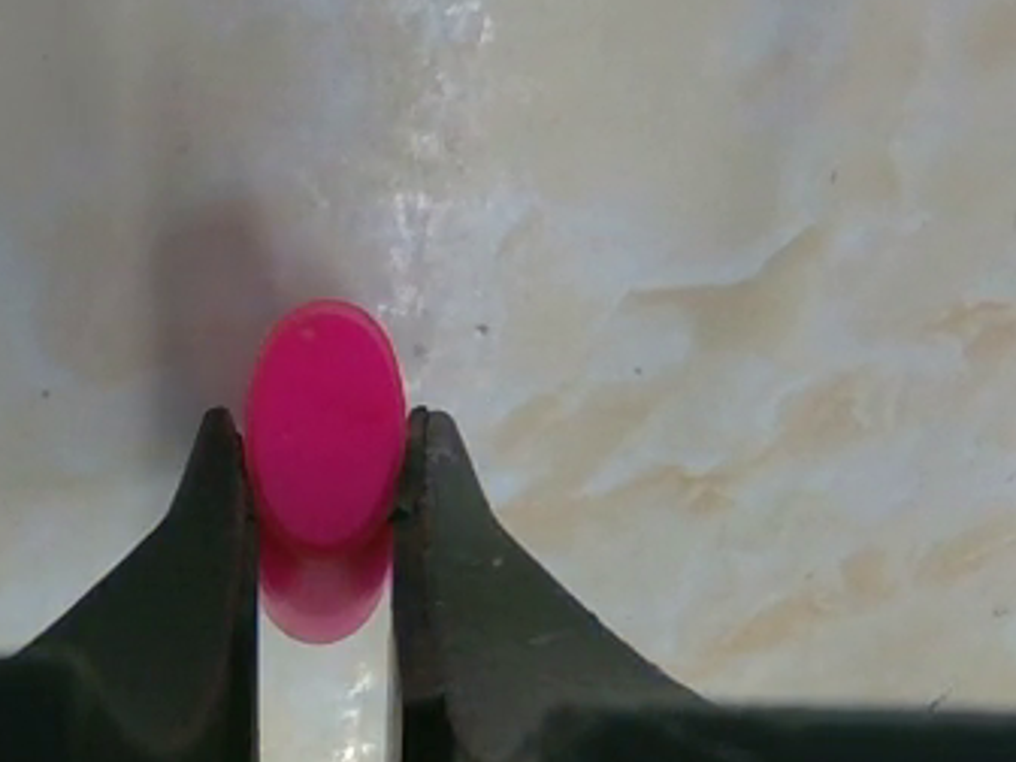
To pick up the pink pen cap, how wide is it across? Answer in centimetres. 1.4 cm
What's the overall length of the pink pen cap? Answer in centimetres. 3.5 cm
